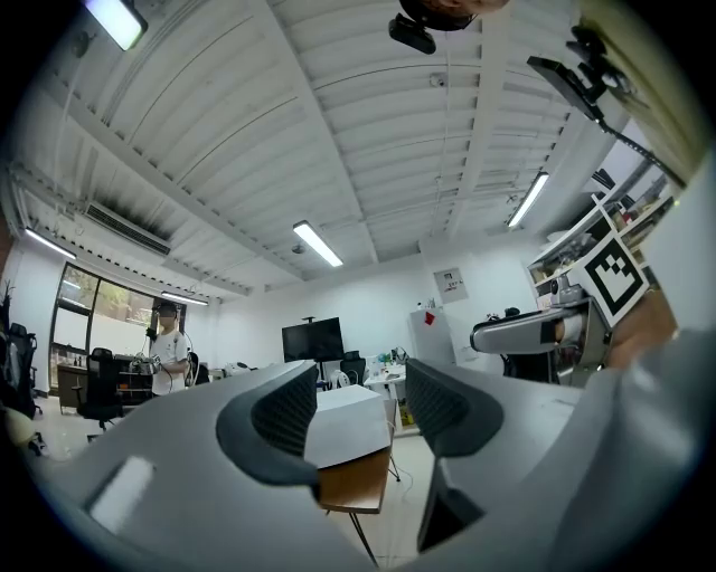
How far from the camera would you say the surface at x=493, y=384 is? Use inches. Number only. 2
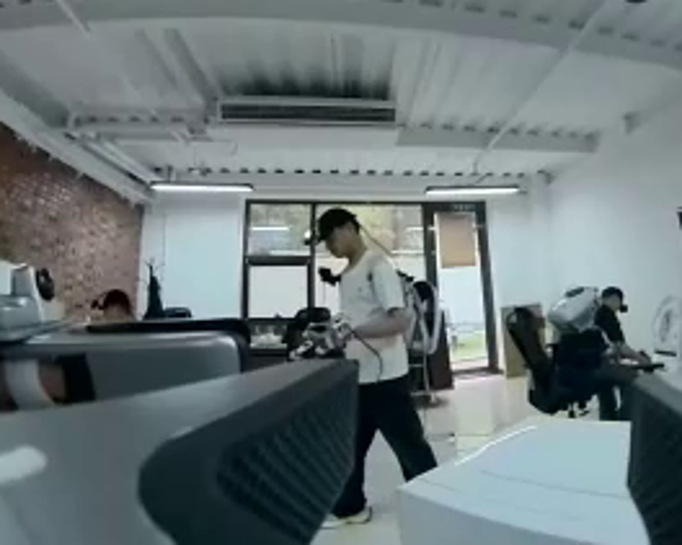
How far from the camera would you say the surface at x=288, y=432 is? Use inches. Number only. 3
